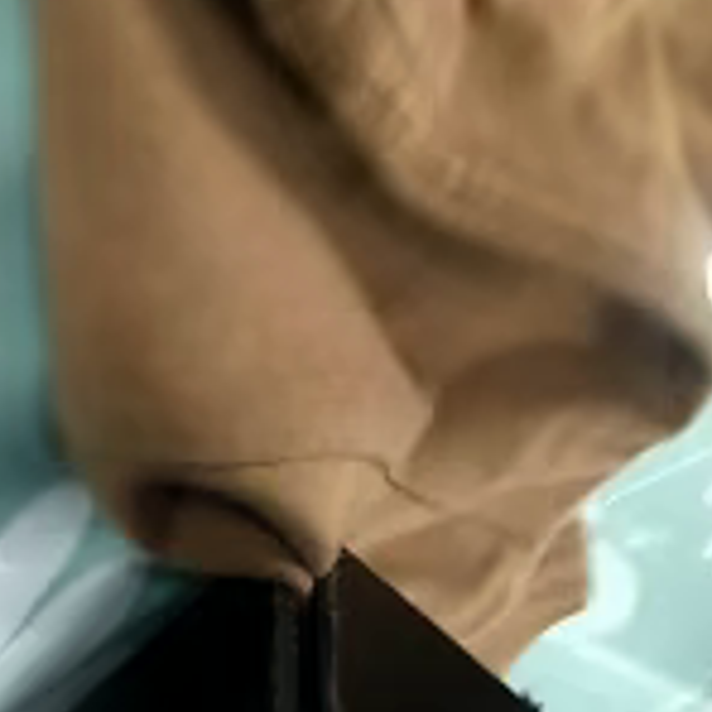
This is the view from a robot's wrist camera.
Looking through the camera, the spot at [209, 127] is about 5.8 inches away.
Along the camera's viewing axis, the spot at [2, 416] is 5.8 inches out.
Of the spot at [84, 565] and the spot at [21, 209], nearest the camera position is the spot at [21, 209].
The distance from the camera to the spot at [574, 570] minus the distance to the spot at [79, 685] comes out to 3.6 inches.
The spot at [252, 199] appears at a camera distance of 6.1 inches.
